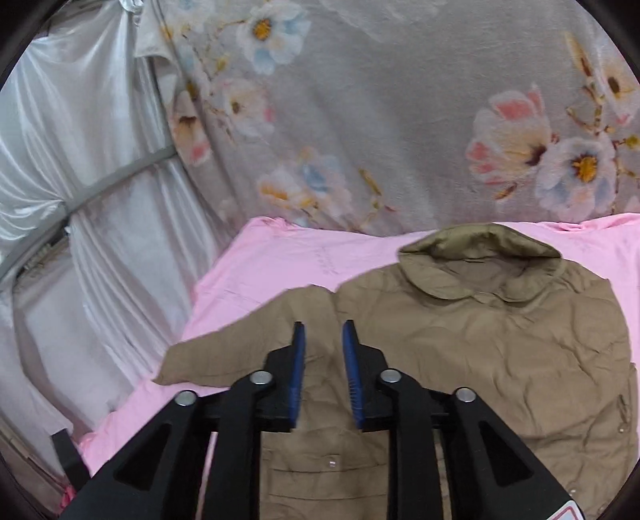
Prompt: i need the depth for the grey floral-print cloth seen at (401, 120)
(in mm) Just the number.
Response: 356

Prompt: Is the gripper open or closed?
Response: The gripper is open, with a gap between its two fingers.

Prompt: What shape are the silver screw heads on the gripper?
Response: Round

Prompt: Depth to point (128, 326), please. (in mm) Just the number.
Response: 445

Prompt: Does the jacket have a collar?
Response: Yes, it does.

